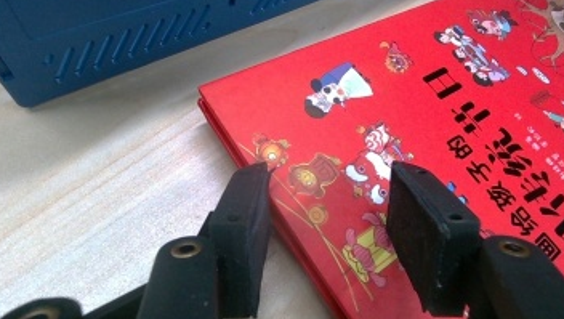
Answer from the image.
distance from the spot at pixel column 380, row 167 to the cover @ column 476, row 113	5.6 cm
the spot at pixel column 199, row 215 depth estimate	12.1 cm
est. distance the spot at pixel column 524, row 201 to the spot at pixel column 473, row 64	6.8 cm
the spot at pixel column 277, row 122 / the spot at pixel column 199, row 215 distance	4.5 cm
